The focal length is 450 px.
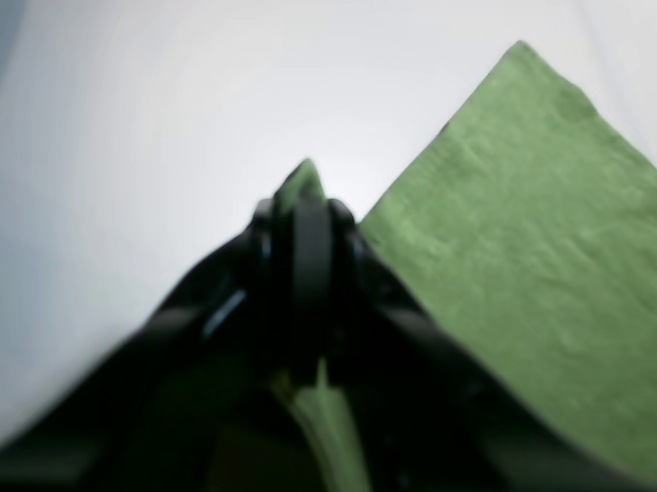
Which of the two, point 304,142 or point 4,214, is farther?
point 304,142

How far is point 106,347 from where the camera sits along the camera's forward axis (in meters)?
0.176

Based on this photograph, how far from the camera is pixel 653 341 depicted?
0.286 meters

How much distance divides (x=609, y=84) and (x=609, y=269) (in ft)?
0.553

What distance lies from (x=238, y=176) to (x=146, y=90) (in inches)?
2.60

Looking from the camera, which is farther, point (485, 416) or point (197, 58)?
point (197, 58)

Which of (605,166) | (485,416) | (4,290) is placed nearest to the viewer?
(485,416)

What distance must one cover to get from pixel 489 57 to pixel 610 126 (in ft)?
0.339

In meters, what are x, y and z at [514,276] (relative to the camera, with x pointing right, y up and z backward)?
(0.106, -0.018, -0.267)

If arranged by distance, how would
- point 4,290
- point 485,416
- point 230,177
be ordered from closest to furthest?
point 485,416 < point 4,290 < point 230,177

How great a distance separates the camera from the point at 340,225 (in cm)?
10.6

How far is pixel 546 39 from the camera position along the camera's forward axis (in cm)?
36.6

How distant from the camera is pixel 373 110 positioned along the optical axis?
0.905ft

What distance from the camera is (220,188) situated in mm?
220

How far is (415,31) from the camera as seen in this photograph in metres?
0.317

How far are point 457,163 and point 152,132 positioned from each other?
0.179 m

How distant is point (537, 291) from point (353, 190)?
122 mm

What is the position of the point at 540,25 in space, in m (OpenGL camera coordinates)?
(0.167, 0.174, -0.370)

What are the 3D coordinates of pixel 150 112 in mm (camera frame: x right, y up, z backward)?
(-91, 68, -222)

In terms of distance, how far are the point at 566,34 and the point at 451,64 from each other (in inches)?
5.18

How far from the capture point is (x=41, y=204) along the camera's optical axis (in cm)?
18.7

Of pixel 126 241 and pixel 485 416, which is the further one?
pixel 126 241

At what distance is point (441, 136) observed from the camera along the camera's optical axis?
0.286 meters
